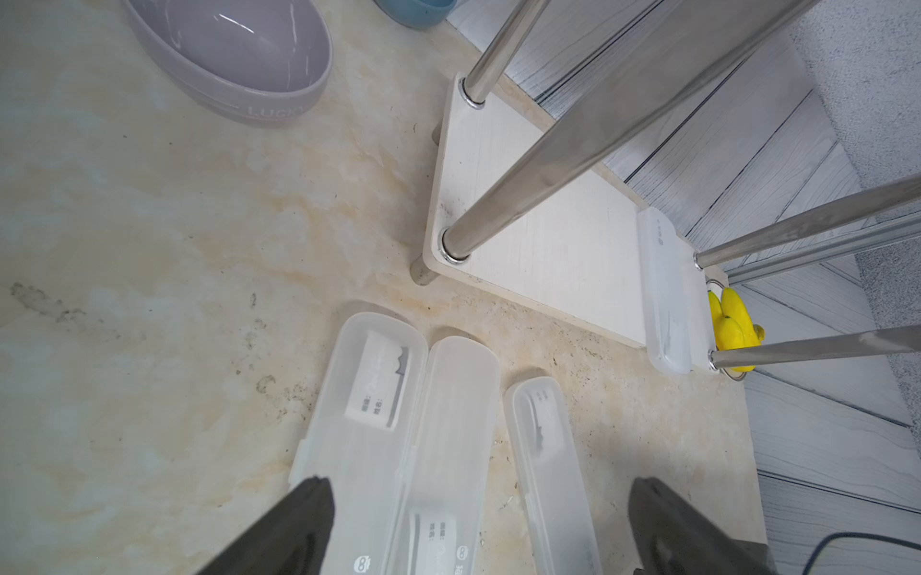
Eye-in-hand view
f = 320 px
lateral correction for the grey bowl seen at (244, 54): left by 173mm
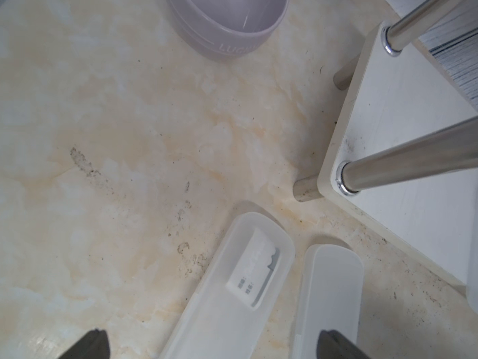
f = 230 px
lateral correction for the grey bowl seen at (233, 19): right by 28mm
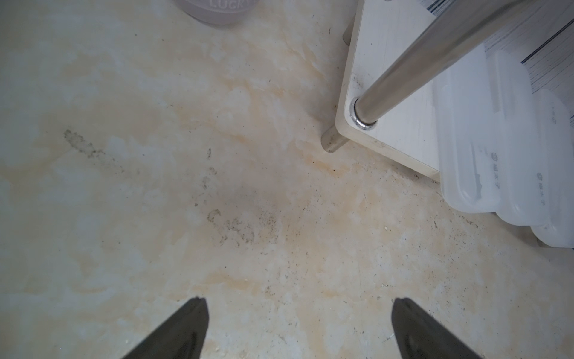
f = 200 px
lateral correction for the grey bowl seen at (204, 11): left by 80mm
